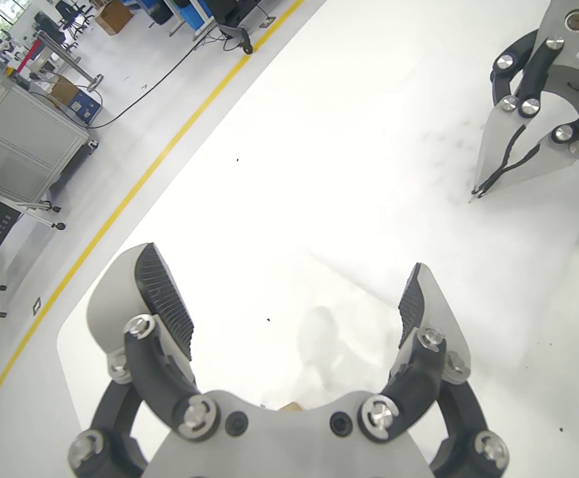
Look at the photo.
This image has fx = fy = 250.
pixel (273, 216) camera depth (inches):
11.9
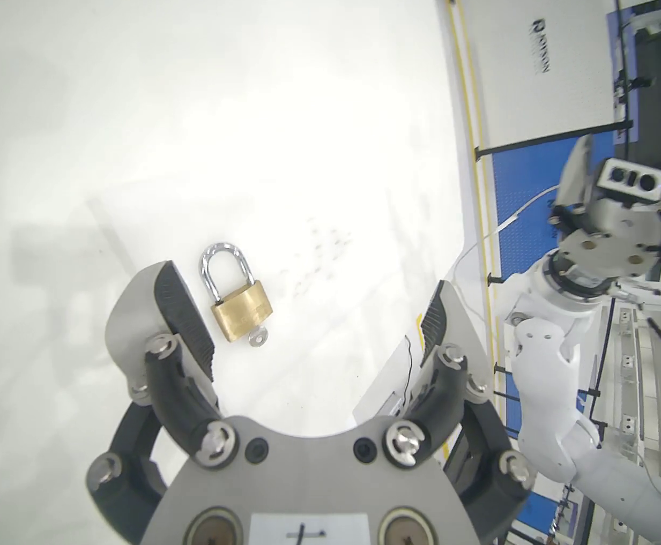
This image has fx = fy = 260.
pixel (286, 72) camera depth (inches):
9.0
